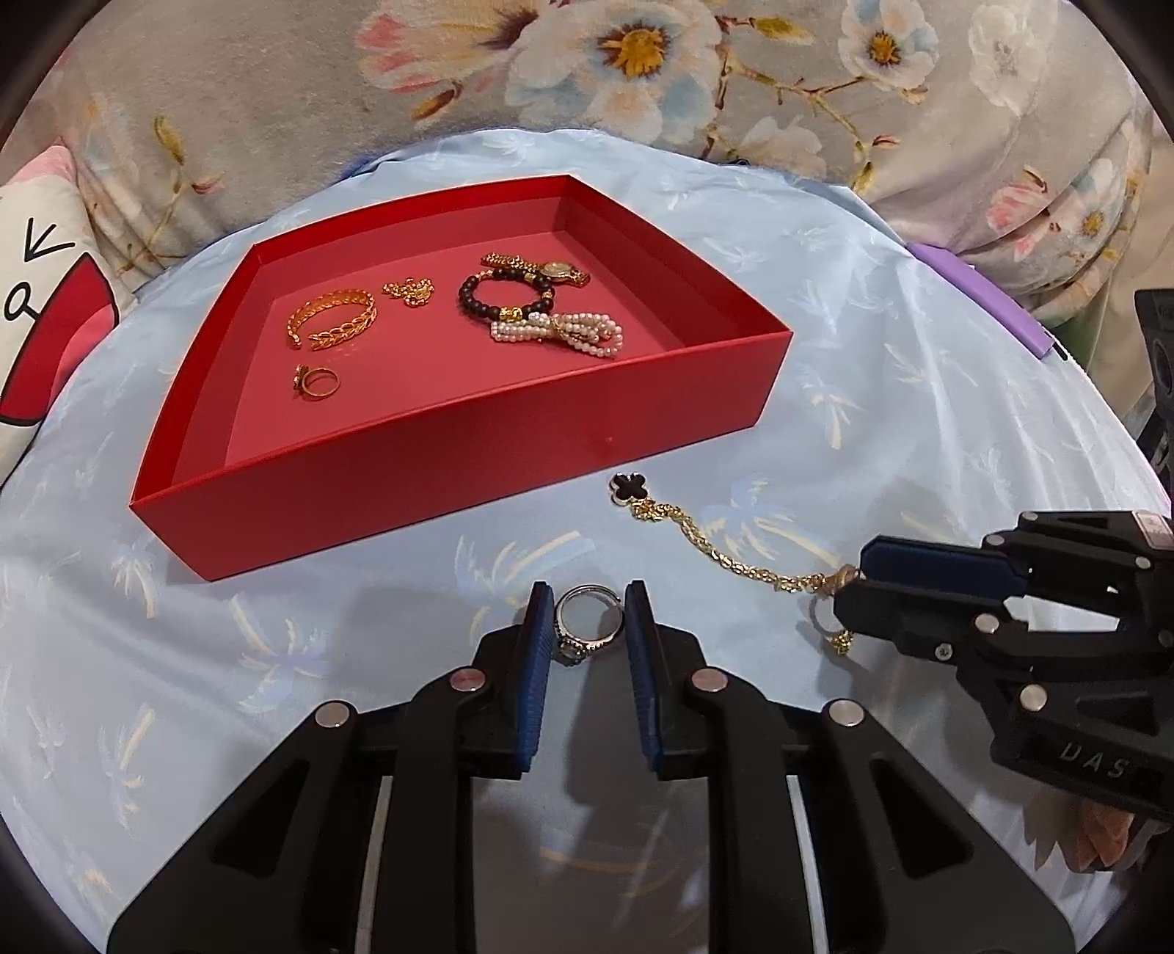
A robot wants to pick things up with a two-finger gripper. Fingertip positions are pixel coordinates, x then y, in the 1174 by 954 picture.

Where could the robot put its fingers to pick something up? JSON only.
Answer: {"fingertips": [[288, 379], [340, 385]]}

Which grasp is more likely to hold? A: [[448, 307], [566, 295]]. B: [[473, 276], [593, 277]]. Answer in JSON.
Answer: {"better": "A", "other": "slips"}

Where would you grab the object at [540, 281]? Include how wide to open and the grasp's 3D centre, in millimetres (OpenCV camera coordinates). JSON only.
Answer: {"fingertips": [[441, 306], [573, 296]], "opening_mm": 77, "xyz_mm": [-46, -102, 244]}

